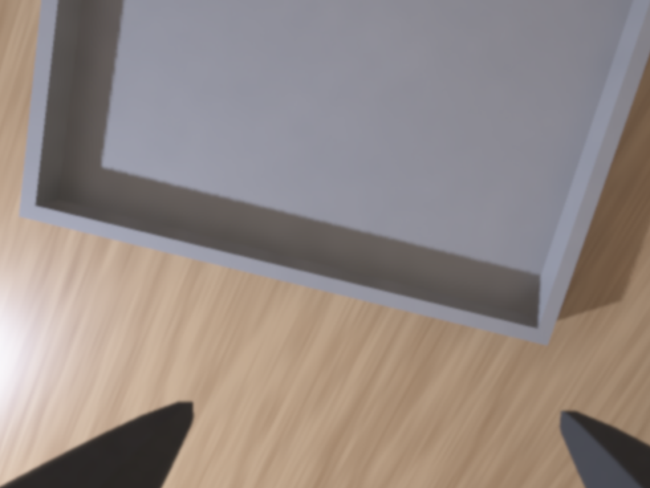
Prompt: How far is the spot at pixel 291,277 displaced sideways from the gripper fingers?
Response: Looks like 3.7 cm to the left.

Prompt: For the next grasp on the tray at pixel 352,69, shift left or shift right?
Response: Confirmed: left.

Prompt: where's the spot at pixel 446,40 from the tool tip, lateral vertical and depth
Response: 2.8 cm to the right, 9.8 cm up and 13.4 cm forward in the gripper frame.

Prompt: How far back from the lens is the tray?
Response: The tray sits about 23.5 cm away.

